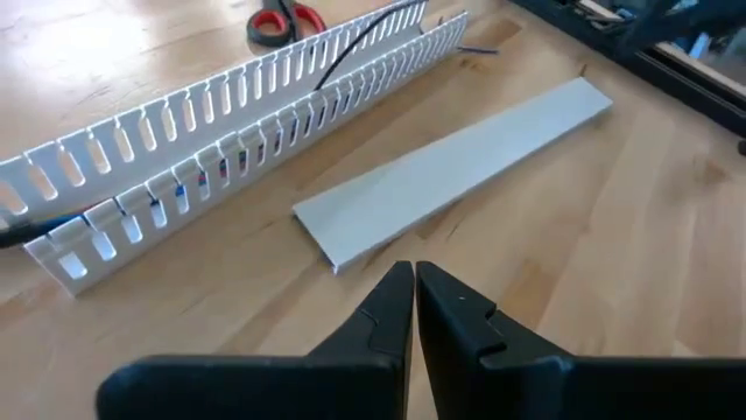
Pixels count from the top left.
<question>Between the white strip at pixel (94, 244) and the scissors at pixel (271, 16), which sits closer to the tool tip?</question>
<answer>The white strip</answer>
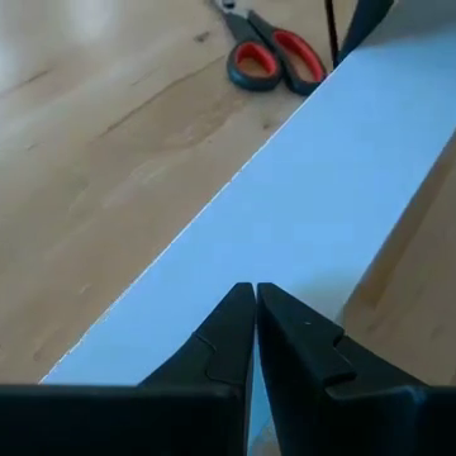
<question>Between the white strip at pixel (291, 228) and the scissors at pixel (271, 56), which sits closer to the tool tip?</question>
<answer>The white strip</answer>
